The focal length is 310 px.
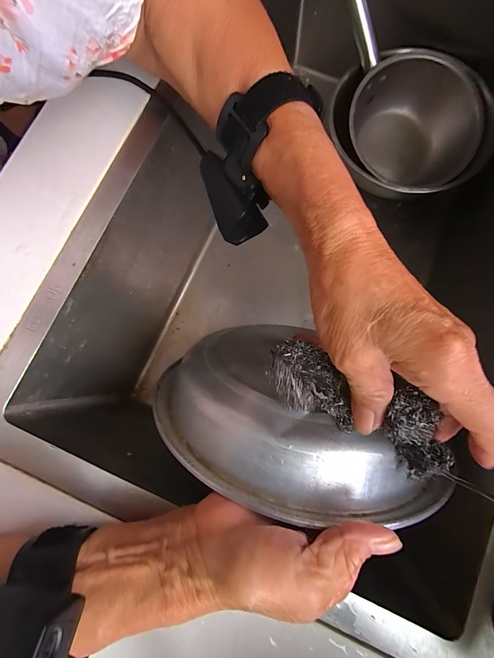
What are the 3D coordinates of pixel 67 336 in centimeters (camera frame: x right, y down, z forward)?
(-15.5, 0.6, 26.3)

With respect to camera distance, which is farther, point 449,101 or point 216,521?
point 449,101

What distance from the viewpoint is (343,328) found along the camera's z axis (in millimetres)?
152

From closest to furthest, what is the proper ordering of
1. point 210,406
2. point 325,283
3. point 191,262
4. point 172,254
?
1. point 325,283
2. point 210,406
3. point 172,254
4. point 191,262

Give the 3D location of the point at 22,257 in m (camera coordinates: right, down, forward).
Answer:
(-0.181, -0.057, 0.246)

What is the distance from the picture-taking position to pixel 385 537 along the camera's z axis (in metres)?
0.166

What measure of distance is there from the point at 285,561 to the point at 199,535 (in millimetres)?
50

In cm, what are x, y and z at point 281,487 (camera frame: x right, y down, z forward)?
(2.2, 10.2, 19.7)

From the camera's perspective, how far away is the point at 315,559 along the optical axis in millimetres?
161

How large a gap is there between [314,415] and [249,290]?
293 mm

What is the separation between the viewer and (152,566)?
16.8 centimetres

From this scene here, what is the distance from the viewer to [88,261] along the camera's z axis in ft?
0.824

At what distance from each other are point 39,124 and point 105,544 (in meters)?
0.336

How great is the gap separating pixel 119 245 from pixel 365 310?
0.231 m

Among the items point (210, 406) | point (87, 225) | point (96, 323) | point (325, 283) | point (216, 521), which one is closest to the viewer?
point (325, 283)

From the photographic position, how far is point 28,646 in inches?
4.72

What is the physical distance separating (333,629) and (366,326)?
0.203 m

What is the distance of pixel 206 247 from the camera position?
1.530 feet

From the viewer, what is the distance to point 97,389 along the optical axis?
34.7cm

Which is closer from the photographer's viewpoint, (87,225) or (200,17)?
(200,17)

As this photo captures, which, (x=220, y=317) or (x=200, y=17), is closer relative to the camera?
(x=200, y=17)

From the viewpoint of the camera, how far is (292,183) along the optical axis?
0.550 ft

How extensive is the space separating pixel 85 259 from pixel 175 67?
15.2 centimetres
